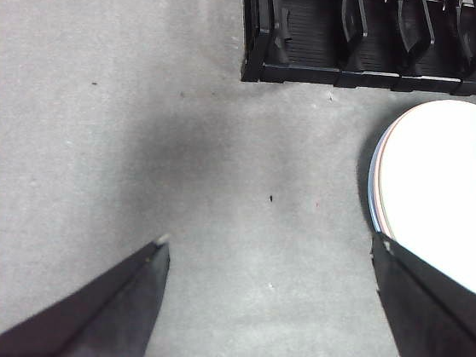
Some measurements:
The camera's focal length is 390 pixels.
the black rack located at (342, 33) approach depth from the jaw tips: 30.2 cm.
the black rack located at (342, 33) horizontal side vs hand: Right.
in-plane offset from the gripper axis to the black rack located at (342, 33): Right 7.0 cm, up 4.7 cm.
